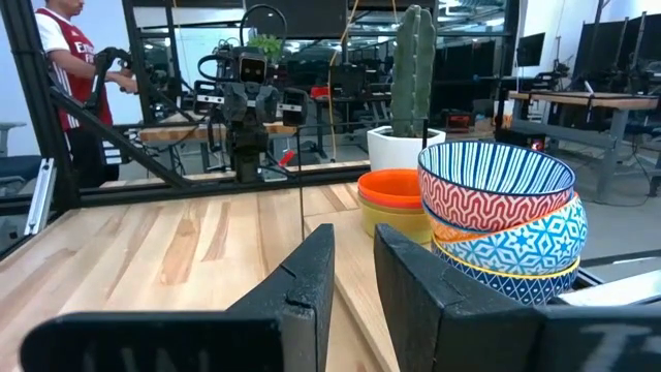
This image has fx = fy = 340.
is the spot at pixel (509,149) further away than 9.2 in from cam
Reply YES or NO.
YES
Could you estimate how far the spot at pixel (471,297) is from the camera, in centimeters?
Approximately 6.3 cm
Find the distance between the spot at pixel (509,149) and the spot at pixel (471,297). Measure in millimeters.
Approximately 291 mm
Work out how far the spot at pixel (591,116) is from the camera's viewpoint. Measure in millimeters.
Approximately 2999 mm
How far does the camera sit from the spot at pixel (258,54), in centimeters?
Approximately 56.1 cm
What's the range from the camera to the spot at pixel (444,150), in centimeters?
Approximately 31.8 cm
